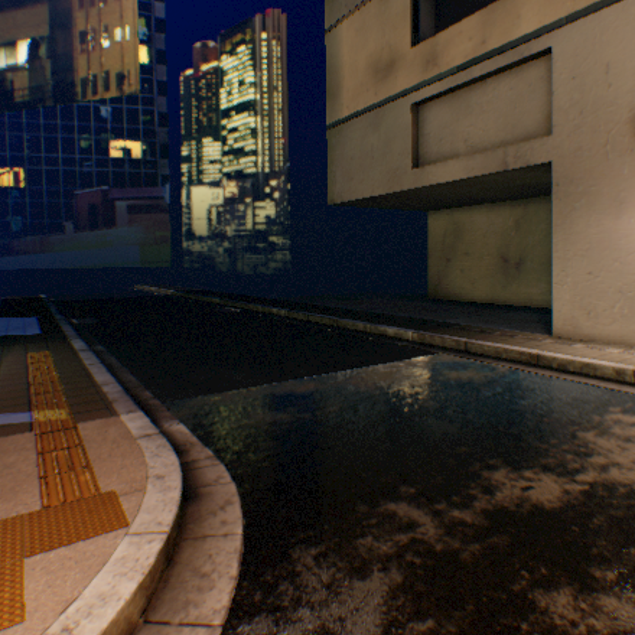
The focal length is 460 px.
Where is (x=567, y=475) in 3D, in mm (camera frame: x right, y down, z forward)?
(1954, 1210, 3661)

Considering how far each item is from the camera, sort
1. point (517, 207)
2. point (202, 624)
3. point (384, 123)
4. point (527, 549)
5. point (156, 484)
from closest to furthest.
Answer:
point (202, 624) → point (527, 549) → point (156, 484) → point (384, 123) → point (517, 207)

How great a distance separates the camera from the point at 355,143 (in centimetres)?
1313

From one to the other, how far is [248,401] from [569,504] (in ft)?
11.8

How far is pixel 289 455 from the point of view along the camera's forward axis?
13.7ft

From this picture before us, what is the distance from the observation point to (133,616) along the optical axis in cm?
227

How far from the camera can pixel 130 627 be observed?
2241 millimetres

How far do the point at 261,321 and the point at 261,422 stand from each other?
8.40 meters

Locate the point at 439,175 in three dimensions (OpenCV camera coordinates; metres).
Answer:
(2.90, -3.40, 10.57)

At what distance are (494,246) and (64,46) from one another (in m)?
26.0

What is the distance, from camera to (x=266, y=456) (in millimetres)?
4167

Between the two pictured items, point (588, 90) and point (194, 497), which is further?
point (588, 90)

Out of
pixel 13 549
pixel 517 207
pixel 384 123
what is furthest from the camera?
pixel 517 207

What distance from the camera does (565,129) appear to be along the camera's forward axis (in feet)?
26.1

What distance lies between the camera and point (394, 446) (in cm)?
430

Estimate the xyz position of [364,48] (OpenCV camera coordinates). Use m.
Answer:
(1.34, -7.67, 12.41)

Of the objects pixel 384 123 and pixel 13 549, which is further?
pixel 384 123

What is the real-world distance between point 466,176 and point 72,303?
17551 millimetres

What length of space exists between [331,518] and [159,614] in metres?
1.17

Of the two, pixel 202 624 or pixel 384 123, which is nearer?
pixel 202 624

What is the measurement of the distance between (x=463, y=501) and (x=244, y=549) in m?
1.52

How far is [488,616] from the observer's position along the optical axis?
2305 mm

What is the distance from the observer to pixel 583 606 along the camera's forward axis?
92.3 inches
